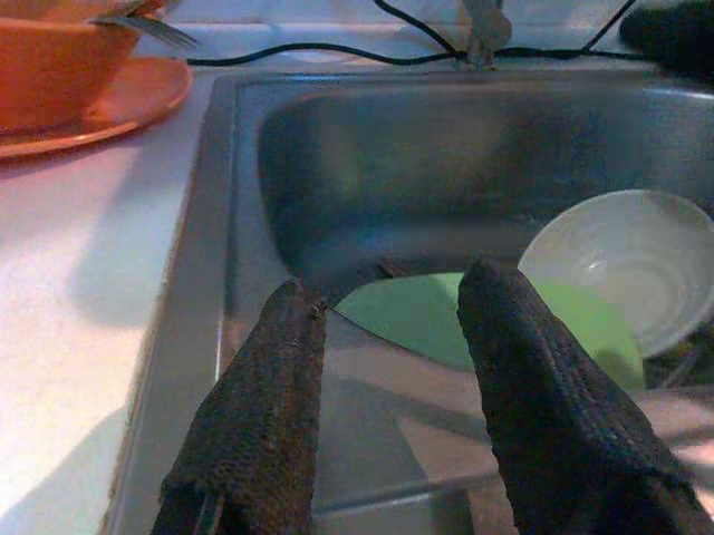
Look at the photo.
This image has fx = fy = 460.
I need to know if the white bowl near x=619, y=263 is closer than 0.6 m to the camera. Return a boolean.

true

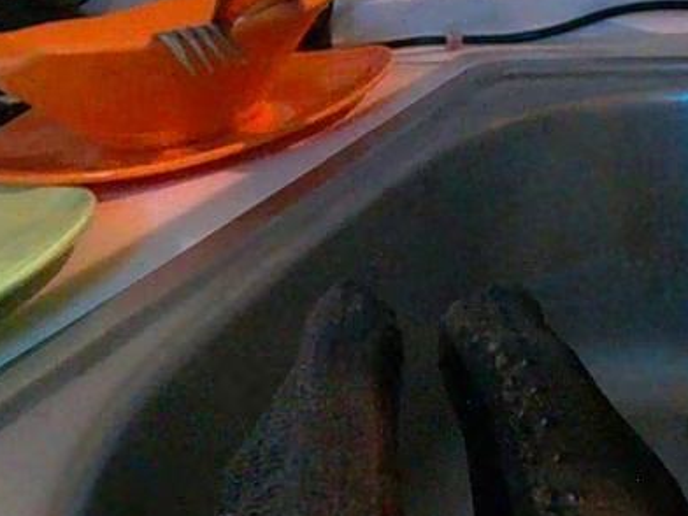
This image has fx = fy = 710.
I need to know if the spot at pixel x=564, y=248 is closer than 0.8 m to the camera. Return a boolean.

true

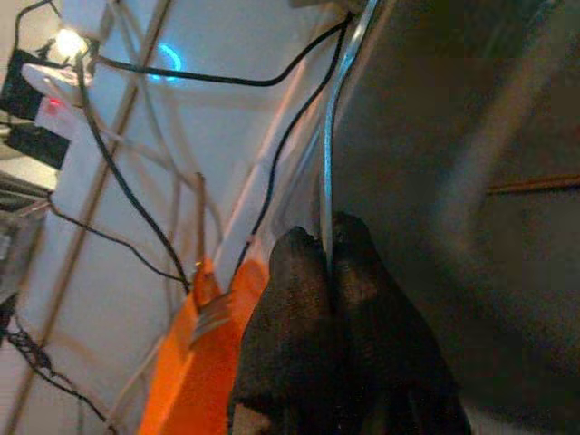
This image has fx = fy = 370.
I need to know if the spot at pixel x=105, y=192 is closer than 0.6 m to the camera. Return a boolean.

true

